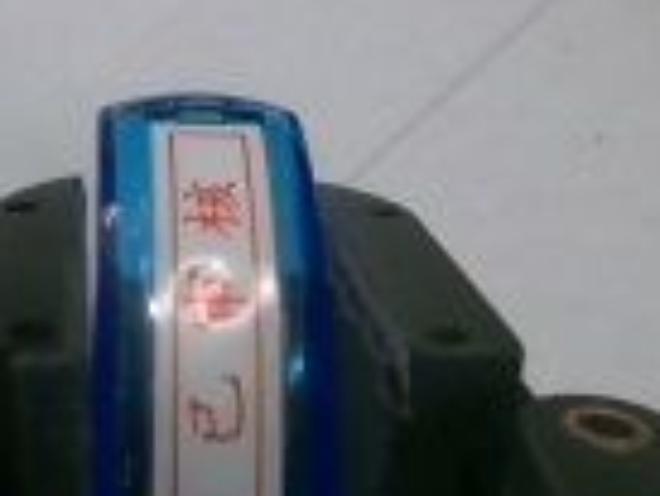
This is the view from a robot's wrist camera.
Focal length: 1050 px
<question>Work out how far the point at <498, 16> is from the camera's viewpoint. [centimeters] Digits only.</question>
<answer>19.5</answer>
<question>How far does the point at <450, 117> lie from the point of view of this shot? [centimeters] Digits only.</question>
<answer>18.4</answer>
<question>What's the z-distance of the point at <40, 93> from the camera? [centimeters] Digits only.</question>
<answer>16.7</answer>
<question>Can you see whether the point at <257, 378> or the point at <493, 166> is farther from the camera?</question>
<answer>point at <493, 166></answer>
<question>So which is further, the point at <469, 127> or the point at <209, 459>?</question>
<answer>point at <469, 127></answer>
